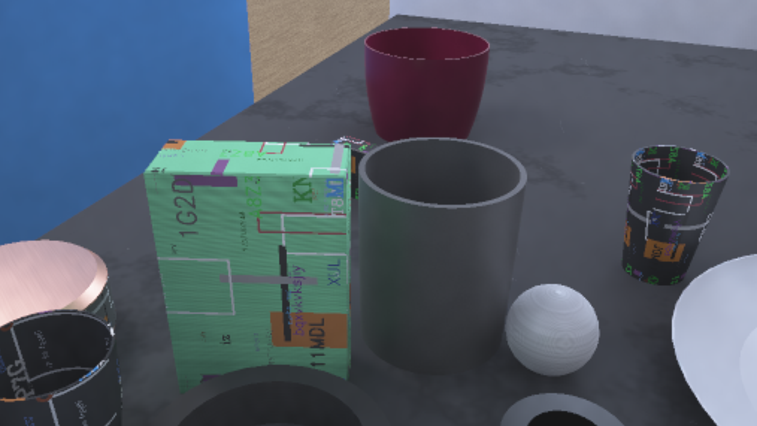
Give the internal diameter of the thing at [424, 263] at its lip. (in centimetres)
7.1 centimeters
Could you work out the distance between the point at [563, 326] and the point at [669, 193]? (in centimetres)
11.2 centimeters
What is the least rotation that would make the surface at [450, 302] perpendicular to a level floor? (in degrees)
1 deg
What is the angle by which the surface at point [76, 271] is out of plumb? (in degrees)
90 deg
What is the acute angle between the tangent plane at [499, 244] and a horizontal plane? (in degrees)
89 deg
